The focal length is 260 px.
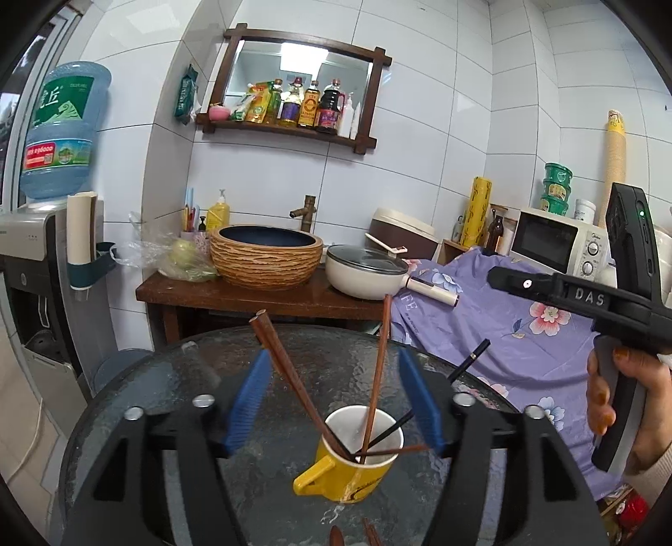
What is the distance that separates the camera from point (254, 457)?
0.269m

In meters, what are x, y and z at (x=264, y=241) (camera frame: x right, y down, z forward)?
(-0.281, -0.162, 0.980)

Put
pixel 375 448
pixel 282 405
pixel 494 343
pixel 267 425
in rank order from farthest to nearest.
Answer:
pixel 494 343 → pixel 282 405 → pixel 267 425 → pixel 375 448

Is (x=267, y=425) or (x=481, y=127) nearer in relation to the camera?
(x=267, y=425)

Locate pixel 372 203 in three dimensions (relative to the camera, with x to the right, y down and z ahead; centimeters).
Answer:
(17.2, -37.3, 115.7)

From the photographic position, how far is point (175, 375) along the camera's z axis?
362mm

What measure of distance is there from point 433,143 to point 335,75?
0.591 m

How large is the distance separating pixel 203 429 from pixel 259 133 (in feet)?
3.739

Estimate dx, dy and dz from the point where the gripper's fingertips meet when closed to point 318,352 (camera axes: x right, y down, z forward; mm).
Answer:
(-37, 113, 401)

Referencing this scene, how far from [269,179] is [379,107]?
618 millimetres

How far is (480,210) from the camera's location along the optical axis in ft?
3.526

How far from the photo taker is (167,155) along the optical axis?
2.165ft

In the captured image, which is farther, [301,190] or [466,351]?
[301,190]

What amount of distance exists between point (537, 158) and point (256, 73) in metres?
1.361

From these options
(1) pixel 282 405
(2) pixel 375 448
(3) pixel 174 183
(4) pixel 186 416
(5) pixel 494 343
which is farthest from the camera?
(3) pixel 174 183

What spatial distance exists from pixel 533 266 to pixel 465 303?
1.337 feet

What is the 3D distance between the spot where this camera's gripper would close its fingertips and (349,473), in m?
0.159

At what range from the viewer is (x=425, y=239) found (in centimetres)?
101.3

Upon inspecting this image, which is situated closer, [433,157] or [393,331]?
[393,331]

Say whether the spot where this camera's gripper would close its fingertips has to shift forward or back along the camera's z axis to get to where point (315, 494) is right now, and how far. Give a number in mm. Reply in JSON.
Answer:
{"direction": "forward", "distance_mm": 83}

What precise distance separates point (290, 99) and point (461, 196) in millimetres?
1003

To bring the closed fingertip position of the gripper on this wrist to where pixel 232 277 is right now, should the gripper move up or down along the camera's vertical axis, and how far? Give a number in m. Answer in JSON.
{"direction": "up", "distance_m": 0.051}

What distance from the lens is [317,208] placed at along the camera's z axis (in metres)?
1.108

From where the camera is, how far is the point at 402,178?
3.754 feet

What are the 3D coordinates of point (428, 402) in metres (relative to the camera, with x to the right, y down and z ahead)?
(0.031, 0.040, 0.076)

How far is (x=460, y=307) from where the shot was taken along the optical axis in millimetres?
778

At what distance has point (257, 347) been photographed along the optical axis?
50.6 centimetres
